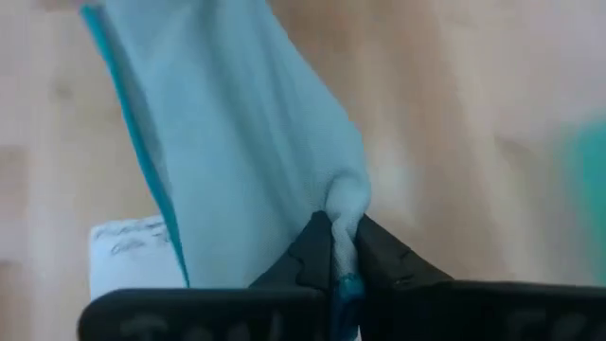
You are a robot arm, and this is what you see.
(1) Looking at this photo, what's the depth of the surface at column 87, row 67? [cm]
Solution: Its depth is about 15.4 centimeters.
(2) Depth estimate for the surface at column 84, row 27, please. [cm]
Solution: The camera is 15.8 centimeters from the surface at column 84, row 27.
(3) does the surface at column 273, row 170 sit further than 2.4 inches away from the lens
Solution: Yep.
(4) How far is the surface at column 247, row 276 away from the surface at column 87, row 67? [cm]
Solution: About 13.2 centimeters, straight-line.
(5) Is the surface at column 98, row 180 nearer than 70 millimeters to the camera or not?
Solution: Nope.
